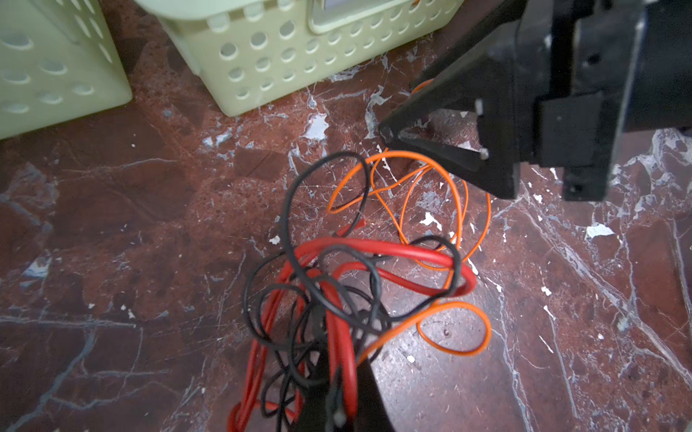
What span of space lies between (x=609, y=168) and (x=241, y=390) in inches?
7.77

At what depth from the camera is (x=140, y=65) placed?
15.5 cm

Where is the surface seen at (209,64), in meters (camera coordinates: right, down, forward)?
(-0.062, -0.064, 0.110)

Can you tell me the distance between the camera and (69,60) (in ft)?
0.365

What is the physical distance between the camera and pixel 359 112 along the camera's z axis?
17.8 cm

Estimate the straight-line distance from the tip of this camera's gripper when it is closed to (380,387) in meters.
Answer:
0.081

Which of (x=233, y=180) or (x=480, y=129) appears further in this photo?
(x=233, y=180)

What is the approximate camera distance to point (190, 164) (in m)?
0.152

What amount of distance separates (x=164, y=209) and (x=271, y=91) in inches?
3.68

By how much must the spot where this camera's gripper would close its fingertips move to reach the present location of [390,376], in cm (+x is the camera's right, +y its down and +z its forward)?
(3.0, 4.5, 6.1)

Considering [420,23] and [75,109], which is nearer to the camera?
[75,109]

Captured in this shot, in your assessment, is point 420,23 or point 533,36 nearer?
point 533,36

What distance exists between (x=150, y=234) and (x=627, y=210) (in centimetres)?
36.7

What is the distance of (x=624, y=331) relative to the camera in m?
0.191

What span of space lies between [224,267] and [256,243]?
0.073 ft

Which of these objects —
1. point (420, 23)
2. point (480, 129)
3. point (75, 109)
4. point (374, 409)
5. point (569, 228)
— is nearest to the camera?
point (374, 409)

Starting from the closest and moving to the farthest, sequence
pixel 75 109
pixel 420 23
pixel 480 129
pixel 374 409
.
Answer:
pixel 374 409 → pixel 480 129 → pixel 75 109 → pixel 420 23

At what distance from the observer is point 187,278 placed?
0.143 metres

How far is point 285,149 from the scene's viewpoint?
6.47 inches

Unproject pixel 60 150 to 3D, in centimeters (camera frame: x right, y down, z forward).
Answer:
(-16.5, -3.5, 14.0)

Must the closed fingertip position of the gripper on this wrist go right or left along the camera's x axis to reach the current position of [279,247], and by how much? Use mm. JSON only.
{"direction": "left", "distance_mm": 41}

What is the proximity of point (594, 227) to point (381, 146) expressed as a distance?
0.628 ft

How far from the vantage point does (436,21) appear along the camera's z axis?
0.184 metres

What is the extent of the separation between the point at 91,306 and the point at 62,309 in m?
0.013

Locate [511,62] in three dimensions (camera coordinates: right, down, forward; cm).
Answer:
(5.8, -5.0, 8.5)

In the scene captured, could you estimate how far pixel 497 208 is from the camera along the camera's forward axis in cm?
18.7

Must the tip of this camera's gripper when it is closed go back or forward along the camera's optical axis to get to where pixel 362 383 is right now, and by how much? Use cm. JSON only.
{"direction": "back", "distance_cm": 2.4}
